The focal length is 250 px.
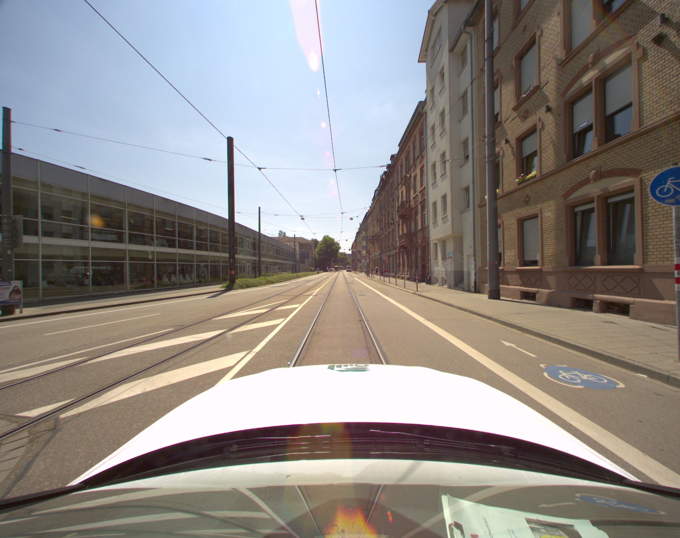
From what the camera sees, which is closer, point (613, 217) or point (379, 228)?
point (613, 217)

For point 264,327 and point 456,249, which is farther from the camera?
point 456,249

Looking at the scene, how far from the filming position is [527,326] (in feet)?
20.4

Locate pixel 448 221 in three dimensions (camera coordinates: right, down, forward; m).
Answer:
(6.46, -2.82, 15.80)

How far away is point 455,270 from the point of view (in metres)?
16.6

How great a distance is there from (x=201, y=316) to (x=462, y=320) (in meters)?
8.34

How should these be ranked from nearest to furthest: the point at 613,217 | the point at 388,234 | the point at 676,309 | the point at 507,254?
the point at 676,309, the point at 613,217, the point at 507,254, the point at 388,234

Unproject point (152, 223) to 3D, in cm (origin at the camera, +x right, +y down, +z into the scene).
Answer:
(-1758, -400, 2330)

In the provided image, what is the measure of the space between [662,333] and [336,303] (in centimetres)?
918

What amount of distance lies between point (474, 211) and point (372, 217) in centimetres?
4612

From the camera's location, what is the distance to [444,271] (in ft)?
59.8

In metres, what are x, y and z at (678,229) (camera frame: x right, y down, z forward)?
(7.29, -0.81, 5.56)

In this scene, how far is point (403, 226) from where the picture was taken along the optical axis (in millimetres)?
30375

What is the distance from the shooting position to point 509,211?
11135 mm

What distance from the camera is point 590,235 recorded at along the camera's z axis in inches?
310

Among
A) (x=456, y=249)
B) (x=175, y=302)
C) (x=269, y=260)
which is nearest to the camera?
(x=175, y=302)

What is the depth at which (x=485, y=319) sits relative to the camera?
7.53m

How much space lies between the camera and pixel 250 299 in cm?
1314

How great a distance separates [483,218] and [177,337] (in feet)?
45.3

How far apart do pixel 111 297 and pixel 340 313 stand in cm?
1482

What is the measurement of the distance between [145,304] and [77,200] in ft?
25.0

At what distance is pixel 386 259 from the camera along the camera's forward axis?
1560 inches

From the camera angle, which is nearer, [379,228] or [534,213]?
[534,213]
